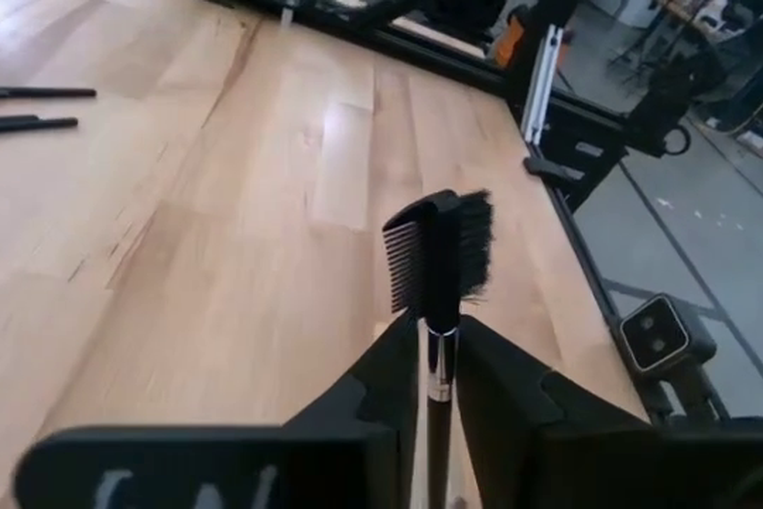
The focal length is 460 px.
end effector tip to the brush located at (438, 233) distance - 1 inch
